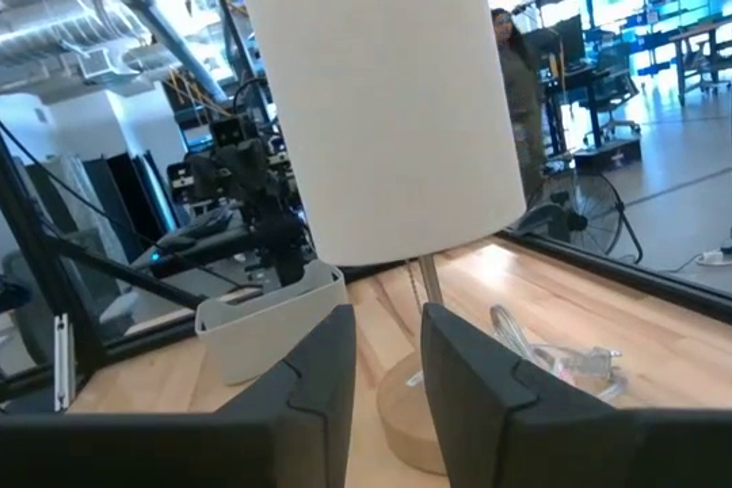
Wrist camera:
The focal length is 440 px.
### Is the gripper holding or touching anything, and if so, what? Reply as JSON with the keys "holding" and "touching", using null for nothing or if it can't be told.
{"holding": null, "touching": null}

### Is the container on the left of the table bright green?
No, it is a pale off-white or light grey.

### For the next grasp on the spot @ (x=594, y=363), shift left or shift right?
right

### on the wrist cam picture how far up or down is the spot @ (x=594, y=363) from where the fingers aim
down: 16.3 cm

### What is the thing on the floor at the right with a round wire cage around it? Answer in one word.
Fan

